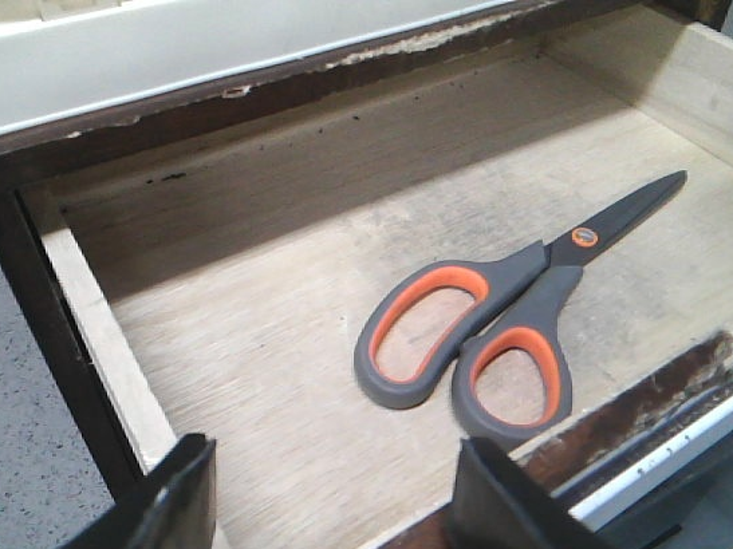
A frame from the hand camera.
[INFO] forward distance from the jaw tips along the gripper's pointing direction to the drawer at 310,402 (cm): 11
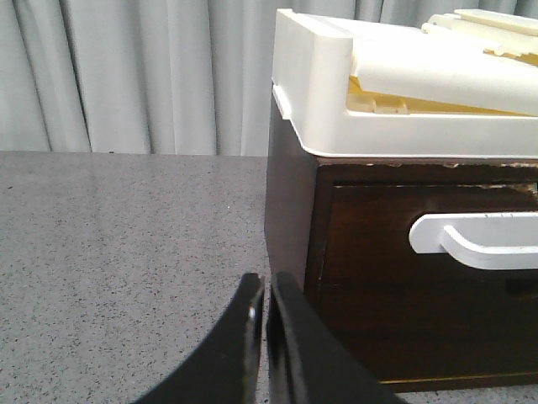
[INFO] forward distance from the jaw tips along the gripper's pointing direction to the white tray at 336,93 (cm): 15
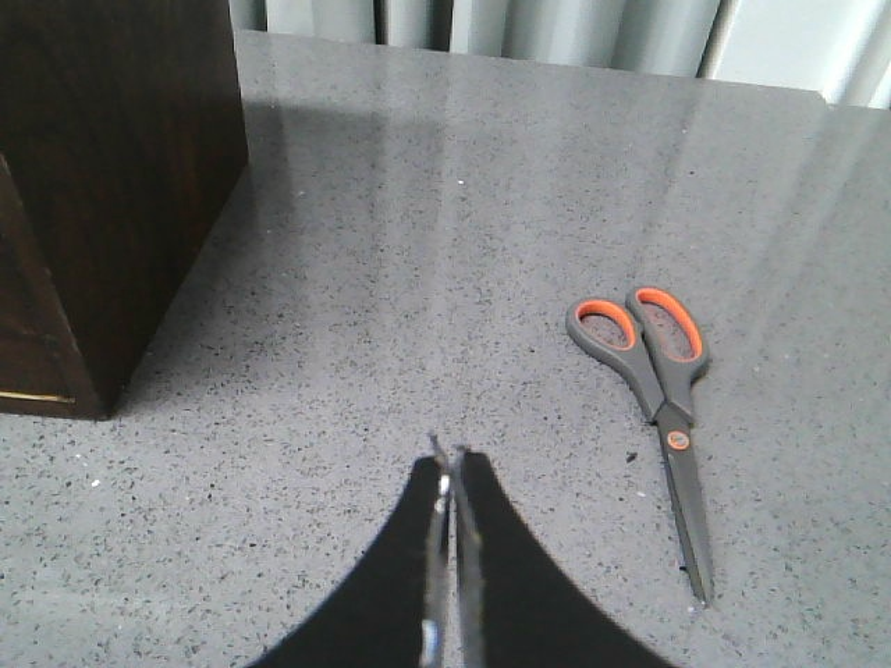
[INFO] forward distance from the jaw tips along the gripper's pointing direction to the scissors at 667,409 (cm): 22
